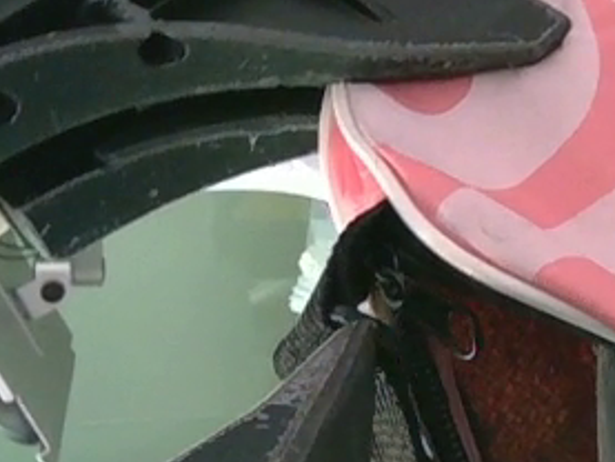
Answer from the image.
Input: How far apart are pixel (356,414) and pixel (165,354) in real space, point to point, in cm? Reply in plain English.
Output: About 177.9 centimeters apart.
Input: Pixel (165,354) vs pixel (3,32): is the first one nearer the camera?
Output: Nope
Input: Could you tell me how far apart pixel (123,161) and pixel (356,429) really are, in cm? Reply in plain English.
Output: It's about 11.9 centimeters.
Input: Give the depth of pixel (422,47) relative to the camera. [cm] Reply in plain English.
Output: Approximately 18.9 centimeters.
